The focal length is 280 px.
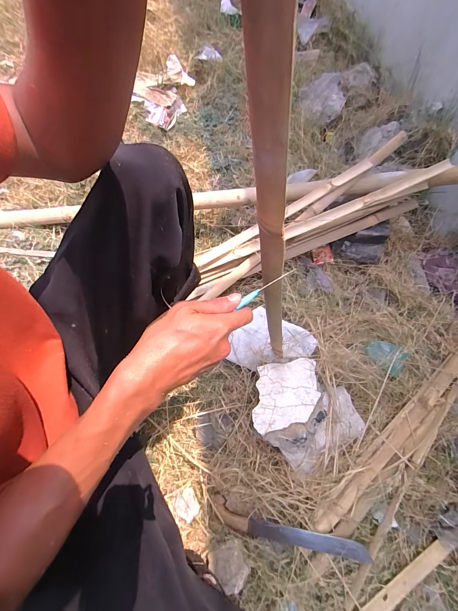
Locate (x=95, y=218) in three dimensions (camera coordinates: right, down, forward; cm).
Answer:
(-15.8, -10.3, 32.8)

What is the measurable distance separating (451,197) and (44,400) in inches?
39.62

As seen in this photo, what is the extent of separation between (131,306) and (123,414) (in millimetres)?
172

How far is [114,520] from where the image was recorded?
321 millimetres

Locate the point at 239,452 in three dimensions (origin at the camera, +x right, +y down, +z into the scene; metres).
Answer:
(0.025, 0.336, 0.646)

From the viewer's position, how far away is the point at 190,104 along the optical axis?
43.52 inches

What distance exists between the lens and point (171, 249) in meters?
0.35

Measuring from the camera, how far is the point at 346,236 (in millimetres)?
755

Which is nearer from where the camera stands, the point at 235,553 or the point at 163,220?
the point at 163,220

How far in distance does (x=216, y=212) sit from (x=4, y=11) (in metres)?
1.86

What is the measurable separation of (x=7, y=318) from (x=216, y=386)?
50.5 cm

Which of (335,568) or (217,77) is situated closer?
(335,568)

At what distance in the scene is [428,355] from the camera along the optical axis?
28.00 inches

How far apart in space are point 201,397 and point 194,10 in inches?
73.07

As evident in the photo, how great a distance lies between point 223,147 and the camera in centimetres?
99.8

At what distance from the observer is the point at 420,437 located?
63.9 centimetres

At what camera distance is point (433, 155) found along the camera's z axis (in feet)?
2.73

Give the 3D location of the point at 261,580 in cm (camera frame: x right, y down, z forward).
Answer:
(6.4, 53.5, 55.1)

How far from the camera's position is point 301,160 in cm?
93.9

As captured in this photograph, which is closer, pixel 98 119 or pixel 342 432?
pixel 98 119

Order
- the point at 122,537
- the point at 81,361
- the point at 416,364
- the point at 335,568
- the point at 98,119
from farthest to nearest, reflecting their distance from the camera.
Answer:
1. the point at 416,364
2. the point at 335,568
3. the point at 81,361
4. the point at 122,537
5. the point at 98,119

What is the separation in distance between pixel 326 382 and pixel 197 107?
1.12m

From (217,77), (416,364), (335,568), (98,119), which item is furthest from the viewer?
(217,77)
